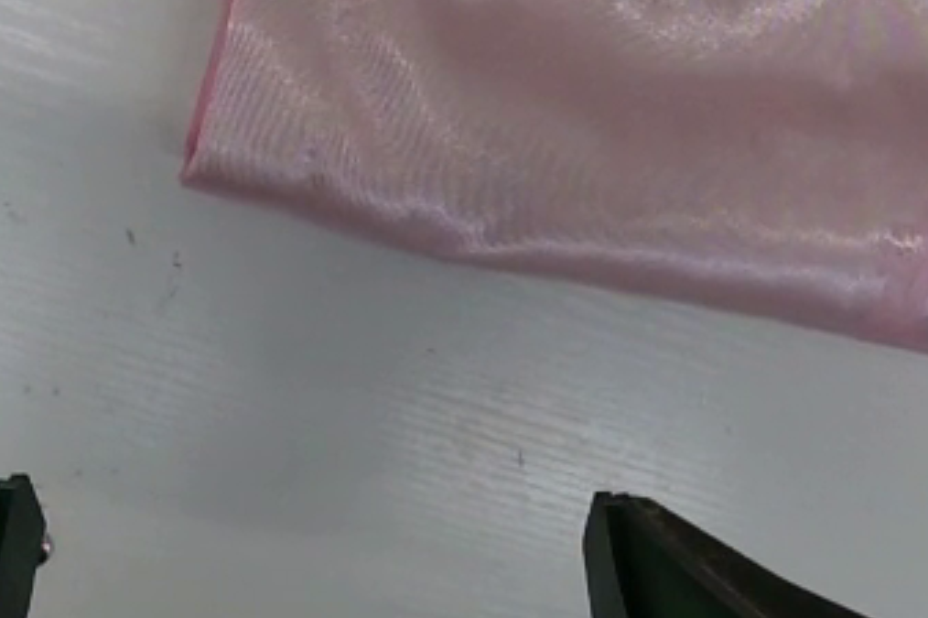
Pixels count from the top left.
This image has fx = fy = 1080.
* **required lateral move for the pink cloth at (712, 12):** Right
* **camera range to the pink cloth:** 22.4 centimetres
